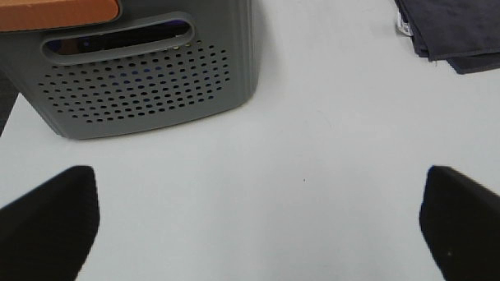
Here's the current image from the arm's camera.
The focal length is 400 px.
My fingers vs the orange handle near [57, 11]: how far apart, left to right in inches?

Left: 5.2in.

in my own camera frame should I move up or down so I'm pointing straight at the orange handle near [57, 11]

Up.

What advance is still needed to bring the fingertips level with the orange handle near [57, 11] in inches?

Approx. 6.7in.

